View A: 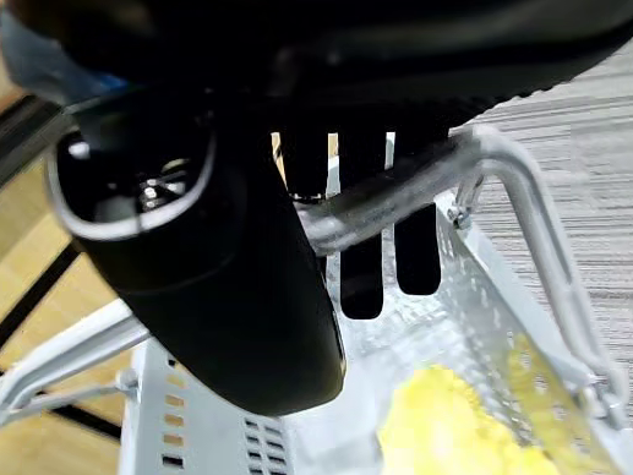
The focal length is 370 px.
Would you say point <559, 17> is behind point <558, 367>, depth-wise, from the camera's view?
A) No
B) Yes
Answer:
A
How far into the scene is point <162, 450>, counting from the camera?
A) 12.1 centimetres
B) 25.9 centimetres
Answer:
B
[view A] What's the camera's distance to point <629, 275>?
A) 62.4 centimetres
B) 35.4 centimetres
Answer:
A
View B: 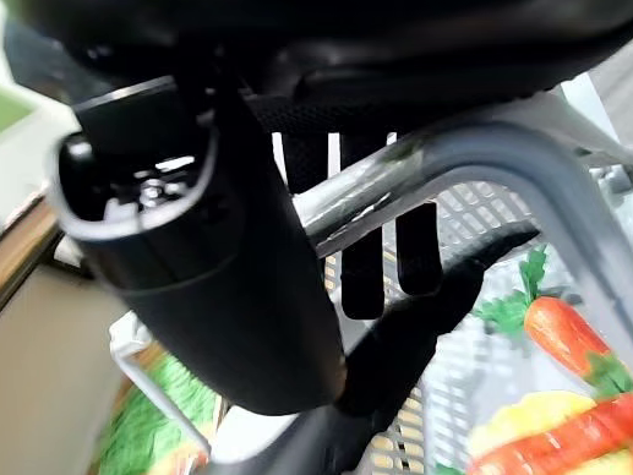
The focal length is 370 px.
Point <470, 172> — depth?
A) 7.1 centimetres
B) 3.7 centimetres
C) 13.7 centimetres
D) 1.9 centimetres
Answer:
A
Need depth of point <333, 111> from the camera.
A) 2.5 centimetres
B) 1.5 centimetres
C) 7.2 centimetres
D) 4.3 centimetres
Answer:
C
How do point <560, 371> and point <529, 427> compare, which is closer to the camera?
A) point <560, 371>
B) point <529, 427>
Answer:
B
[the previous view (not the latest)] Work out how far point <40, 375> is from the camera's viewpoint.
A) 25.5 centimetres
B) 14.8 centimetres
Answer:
B
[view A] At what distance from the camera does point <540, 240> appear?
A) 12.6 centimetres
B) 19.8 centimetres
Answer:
A
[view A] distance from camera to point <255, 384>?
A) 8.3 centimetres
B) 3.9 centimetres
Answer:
A
